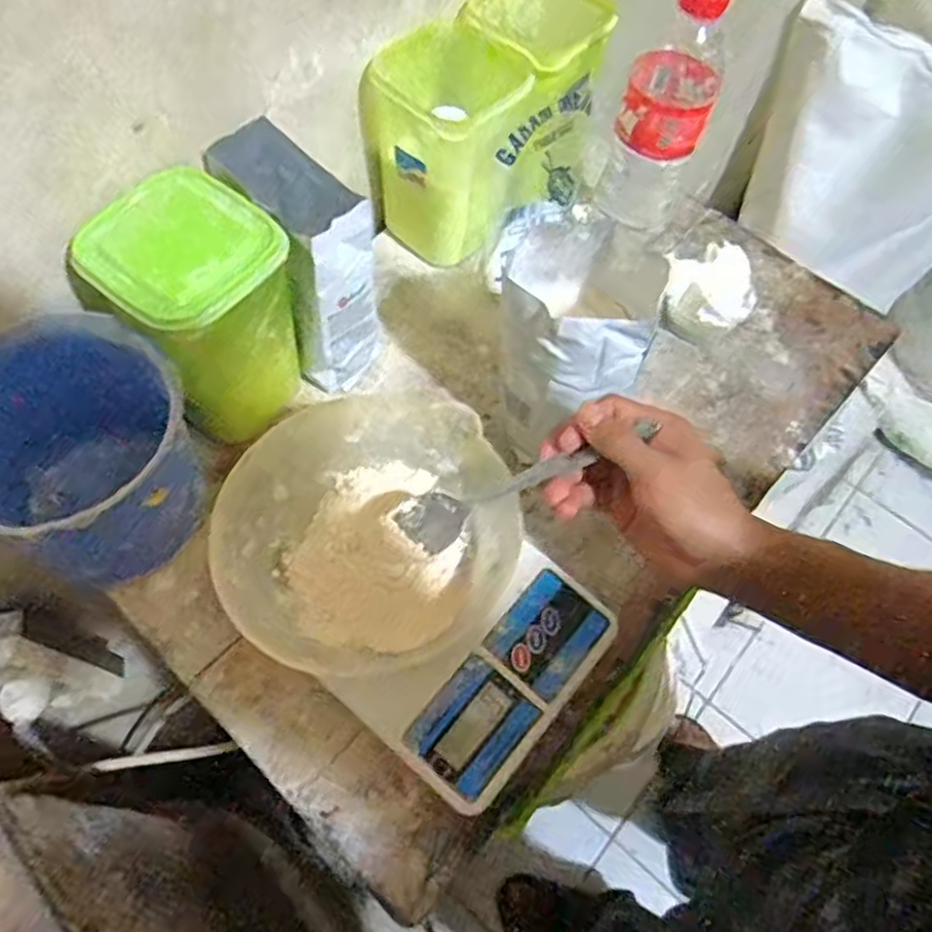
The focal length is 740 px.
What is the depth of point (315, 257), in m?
0.50
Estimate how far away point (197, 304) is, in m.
0.44
